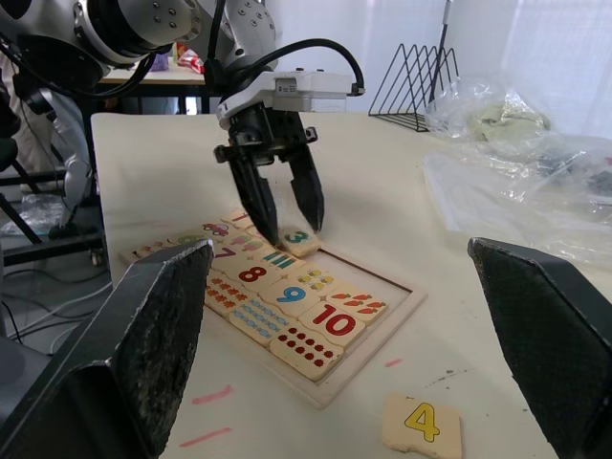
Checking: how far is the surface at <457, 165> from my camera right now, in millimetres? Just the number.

536

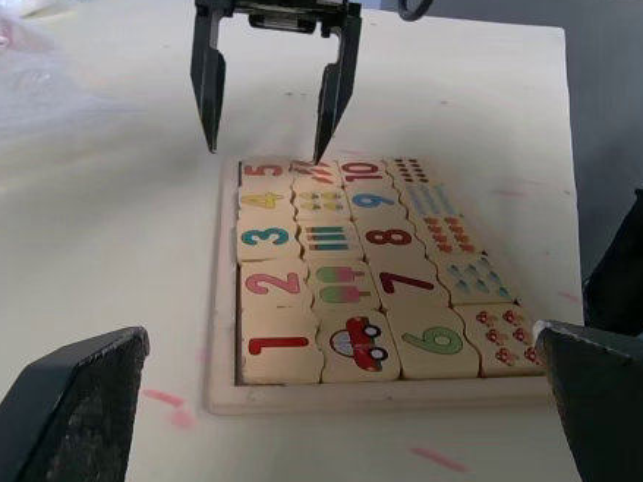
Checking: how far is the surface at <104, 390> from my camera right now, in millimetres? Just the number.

77

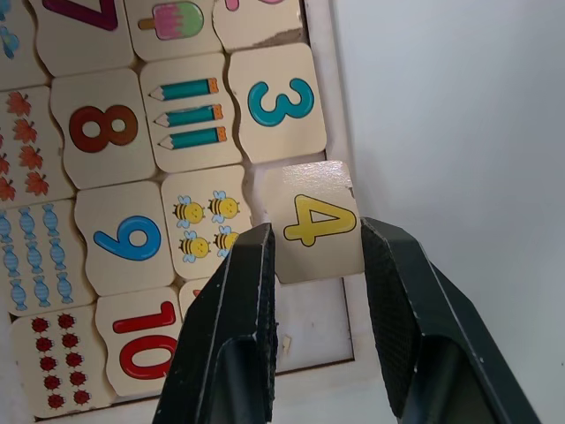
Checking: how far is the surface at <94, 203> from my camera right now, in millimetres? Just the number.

111

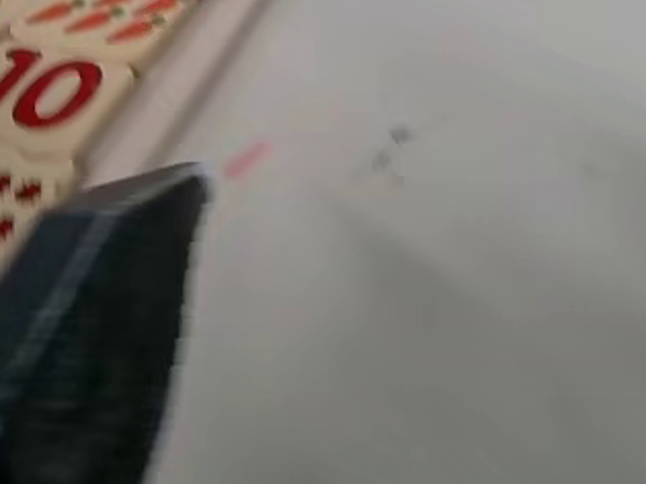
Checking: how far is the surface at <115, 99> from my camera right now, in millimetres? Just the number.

171

